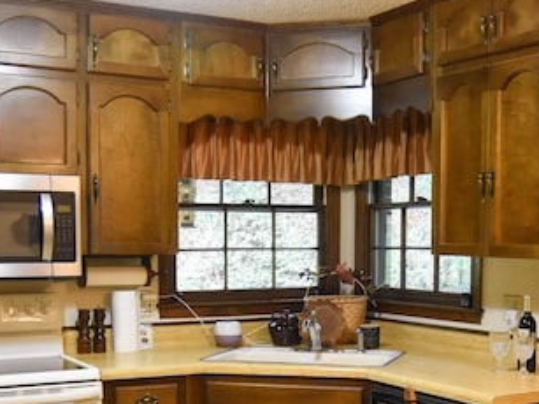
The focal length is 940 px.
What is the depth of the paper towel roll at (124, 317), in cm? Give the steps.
Edges: (124, 290), (124, 353)
Physical size ~ 27.7 cm
Size in the image = 353 - 290 = 63 px
Distance from the camera = focal length * physical size / size in the image = 940 * 27.7 / 63 = 413.3 cm
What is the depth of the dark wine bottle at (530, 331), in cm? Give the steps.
Edges: (527, 294), (526, 373)
Physical size ~ 29.4 cm
Size in the image = sqrt((527 - 526)**2 + (373 - 294)**2) = 79 px
Distance from the camera = focal length * physical size / size in the image = 940 * 29.4 / 79 = 349.8 cm
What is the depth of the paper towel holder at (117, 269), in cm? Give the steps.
Edges: (82, 271), (155, 272)
Physical size ~ 32.2 cm
Size in the image = sqrt((155 - 82)**2 + (272 - 271)**2) = 73 px
Distance from the camera = focal length * physical size / size in the image = 940 * 32.2 / 73 = 414.6 cm
